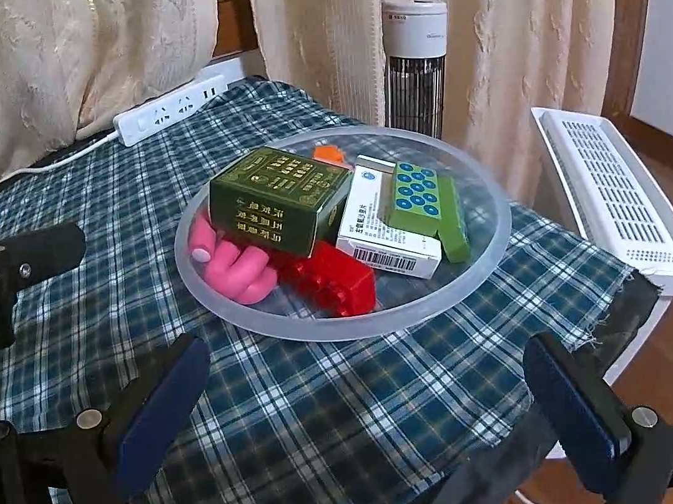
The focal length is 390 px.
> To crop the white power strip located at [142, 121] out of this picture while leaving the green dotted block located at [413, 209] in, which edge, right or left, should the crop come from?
left
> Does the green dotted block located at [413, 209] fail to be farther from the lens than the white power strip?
yes
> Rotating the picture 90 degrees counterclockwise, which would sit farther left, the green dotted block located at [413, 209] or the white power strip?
the white power strip
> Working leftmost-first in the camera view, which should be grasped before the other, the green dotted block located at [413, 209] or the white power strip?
the white power strip
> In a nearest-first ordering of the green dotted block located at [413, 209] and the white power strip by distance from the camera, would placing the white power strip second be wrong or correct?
correct
